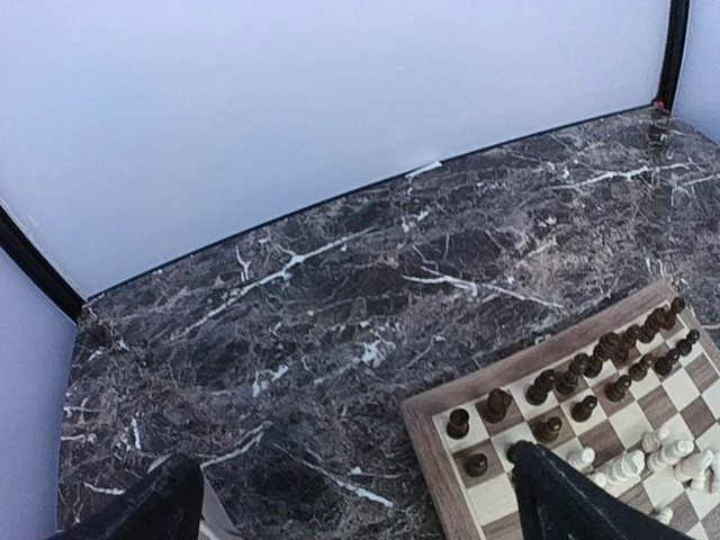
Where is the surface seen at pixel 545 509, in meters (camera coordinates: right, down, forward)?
(0.047, 0.057, 0.072)

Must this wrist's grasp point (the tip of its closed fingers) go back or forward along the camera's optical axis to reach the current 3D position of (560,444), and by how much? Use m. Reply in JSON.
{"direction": "forward", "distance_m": 0.142}

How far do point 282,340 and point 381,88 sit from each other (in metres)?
0.337

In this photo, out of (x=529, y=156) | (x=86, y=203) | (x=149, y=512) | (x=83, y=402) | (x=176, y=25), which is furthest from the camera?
(x=529, y=156)

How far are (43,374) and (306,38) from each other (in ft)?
1.899

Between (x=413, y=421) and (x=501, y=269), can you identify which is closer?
(x=413, y=421)

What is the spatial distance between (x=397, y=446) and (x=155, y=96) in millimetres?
453

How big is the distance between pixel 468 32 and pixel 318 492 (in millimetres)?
554

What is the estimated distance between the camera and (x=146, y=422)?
352 mm

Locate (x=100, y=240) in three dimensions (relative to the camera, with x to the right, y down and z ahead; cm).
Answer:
(-37.0, -4.6, 49.0)

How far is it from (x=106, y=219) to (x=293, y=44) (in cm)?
34.9

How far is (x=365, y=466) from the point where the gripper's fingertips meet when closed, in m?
0.220

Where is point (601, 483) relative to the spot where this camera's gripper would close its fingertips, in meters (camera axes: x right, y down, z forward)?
(0.160, 0.083, 0.095)

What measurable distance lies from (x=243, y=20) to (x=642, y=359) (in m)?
0.508

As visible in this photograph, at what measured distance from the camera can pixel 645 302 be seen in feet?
0.936

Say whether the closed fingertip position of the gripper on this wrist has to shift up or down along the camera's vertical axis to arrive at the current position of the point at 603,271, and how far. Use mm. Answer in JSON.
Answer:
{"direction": "up", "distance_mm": 54}

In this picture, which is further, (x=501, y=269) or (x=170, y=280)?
(x=170, y=280)

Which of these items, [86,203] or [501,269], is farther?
[86,203]

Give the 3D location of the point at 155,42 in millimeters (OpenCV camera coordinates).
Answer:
(-220, -259, 345)

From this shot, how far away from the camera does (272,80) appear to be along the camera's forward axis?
42.1 cm

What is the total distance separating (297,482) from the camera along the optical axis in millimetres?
287

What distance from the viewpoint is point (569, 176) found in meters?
0.460

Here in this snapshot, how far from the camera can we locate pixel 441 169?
0.522 m

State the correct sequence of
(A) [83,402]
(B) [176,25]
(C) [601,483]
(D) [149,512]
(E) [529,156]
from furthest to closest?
1. (E) [529,156]
2. (A) [83,402]
3. (B) [176,25]
4. (C) [601,483]
5. (D) [149,512]

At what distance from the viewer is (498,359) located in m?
0.322

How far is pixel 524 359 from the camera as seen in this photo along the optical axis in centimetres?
28.6

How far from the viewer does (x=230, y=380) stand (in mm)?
368
